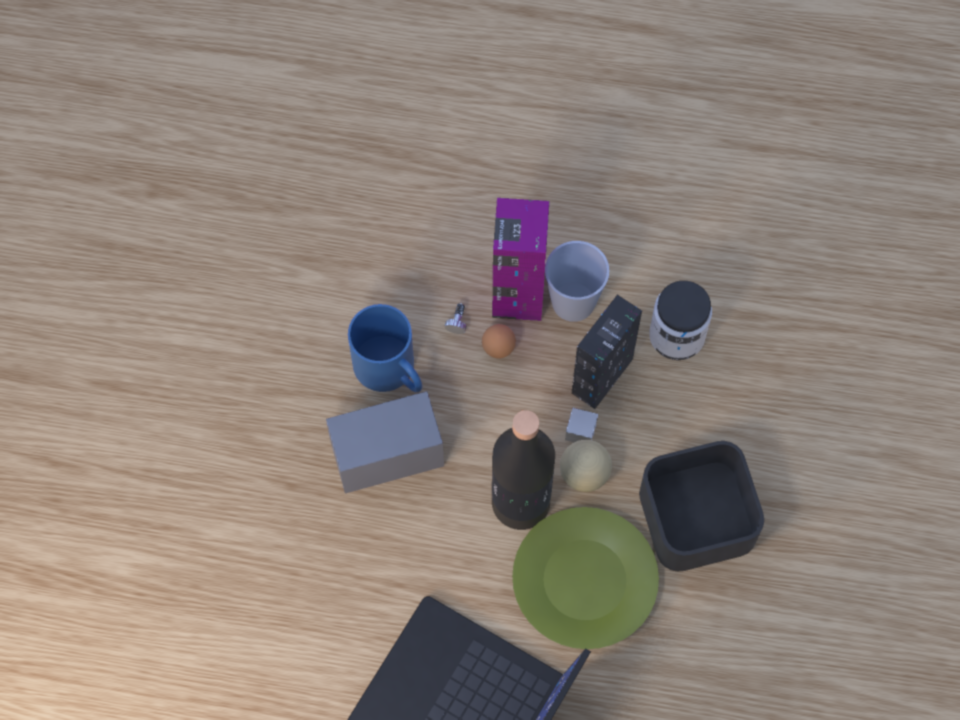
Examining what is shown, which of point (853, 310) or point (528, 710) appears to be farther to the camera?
point (853, 310)

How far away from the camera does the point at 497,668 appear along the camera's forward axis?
97.00 inches

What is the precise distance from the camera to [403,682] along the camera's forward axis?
2458 millimetres

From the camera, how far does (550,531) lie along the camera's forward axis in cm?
252.9

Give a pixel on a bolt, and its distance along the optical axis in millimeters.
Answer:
(456, 321), 2618 millimeters

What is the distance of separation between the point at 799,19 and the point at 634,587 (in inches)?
34.30

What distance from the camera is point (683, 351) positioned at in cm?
259.3

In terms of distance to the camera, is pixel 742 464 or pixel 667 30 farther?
pixel 667 30

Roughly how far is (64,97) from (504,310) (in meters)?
0.699

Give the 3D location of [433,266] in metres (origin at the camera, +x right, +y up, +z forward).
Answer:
(-0.063, 0.126, 2.679)

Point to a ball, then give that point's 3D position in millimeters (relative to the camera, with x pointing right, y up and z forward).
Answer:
(498, 341), at (24, 24, 2592)

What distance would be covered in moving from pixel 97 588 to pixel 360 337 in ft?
1.530

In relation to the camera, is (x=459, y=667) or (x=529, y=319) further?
(x=529, y=319)

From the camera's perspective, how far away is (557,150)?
2743 mm

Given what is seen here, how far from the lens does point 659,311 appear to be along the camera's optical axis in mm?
2540

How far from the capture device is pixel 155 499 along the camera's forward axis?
100.72 inches

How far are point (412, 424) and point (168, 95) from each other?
634 millimetres

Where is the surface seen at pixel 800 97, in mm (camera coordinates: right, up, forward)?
(448, 367, 2774)

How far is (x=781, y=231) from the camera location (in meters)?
2.698
